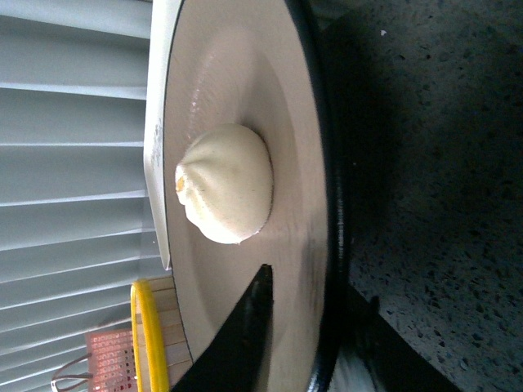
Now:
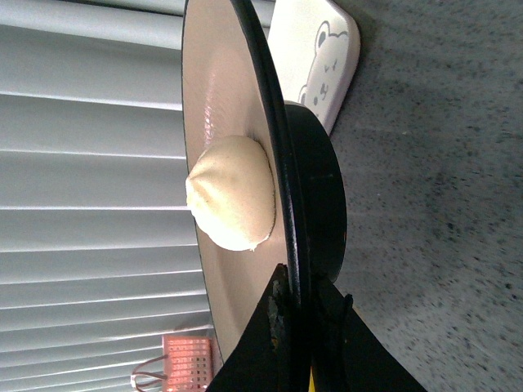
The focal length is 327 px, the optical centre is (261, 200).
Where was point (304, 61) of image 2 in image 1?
hidden
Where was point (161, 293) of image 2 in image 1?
[76, 290]
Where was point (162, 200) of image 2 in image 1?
[61, 191]
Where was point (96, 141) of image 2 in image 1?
out of view
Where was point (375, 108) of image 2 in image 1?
hidden
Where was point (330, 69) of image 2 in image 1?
hidden
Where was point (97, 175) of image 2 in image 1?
out of view
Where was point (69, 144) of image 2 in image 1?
out of view
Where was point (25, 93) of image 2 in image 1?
out of view
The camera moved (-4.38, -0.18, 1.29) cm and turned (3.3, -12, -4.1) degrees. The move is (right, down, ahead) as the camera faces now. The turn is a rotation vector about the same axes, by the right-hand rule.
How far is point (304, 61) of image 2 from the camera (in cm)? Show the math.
Same point in image 1: hidden, so can't triangulate
Depth ≈ 37.8 cm
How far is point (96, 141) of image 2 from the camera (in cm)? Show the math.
Same point in image 1: out of view, so can't triangulate
Depth ≈ 59.4 cm
